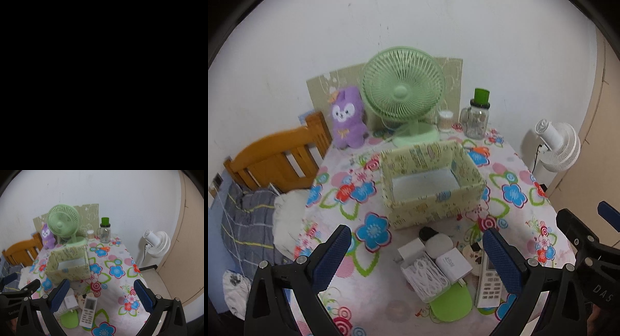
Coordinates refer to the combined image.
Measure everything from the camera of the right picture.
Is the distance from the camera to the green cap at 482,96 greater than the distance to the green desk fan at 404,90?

Yes

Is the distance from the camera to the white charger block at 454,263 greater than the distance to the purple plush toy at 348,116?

No

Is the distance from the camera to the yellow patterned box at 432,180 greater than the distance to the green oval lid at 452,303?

Yes

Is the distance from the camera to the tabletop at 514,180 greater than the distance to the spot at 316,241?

Yes

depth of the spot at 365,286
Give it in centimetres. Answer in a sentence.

Seen from the camera, the spot at 365,286 lies at a depth of 24.7 centimetres.

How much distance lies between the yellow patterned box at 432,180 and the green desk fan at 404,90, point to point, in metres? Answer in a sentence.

The yellow patterned box at 432,180 and the green desk fan at 404,90 sit about 0.237 metres from each other.

